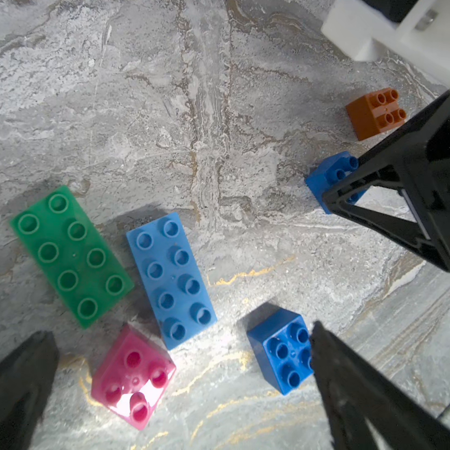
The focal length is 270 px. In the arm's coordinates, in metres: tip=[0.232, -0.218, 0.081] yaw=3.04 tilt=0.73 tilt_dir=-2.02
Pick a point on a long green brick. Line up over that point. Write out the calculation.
Long green brick: at (71, 256)
Spot straight below the gripper: (154, 315)
Error right in the picture ~ -0.043 m
Error up in the picture ~ 0.030 m
Picture right, in the arm's axes = (cos(yaw), sin(yaw)) = (cos(3.04), sin(3.04)) = (-0.995, 0.101)
Picture up, in the arm's axes = (-sin(yaw), cos(yaw)) = (-0.101, -0.995)
Move = error right * picture right + error up * picture up = -0.043 * (-0.995, 0.101) + 0.030 * (-0.101, -0.995) = (0.040, -0.034) m
New position = tip + move = (0.232, -0.218) + (0.040, -0.034) = (0.272, -0.252) m
Distance to move = sqrt(0.040**2 + (-0.034)**2) = 0.052 m
Lined up before the move (within 0.02 m)? 0.052 >= 0.02, so no
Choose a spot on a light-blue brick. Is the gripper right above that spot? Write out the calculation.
Light-blue brick: at (171, 278)
Spot straight below the gripper: (154, 315)
Error right in the picture ~ 0.009 m
Error up in the picture ~ 0.018 m
Picture right, in the arm's axes = (cos(yaw), sin(yaw)) = (cos(3.04), sin(3.04)) = (-0.995, 0.101)
Picture up, in the arm's axes = (-sin(yaw), cos(yaw)) = (-0.101, -0.995)
Move = error right * picture right + error up * picture up = 0.009 * (-0.995, 0.101) + 0.018 * (-0.101, -0.995) = (-0.011, -0.017) m
New position = tip + move = (0.232, -0.218) + (-0.011, -0.017) = (0.221, -0.235) m
Distance to move = sqrt((-0.011)**2 + (-0.017)**2) = 0.02025 m
Lined up (within 0.02 m)? 0.02025 >= 0.02, so no
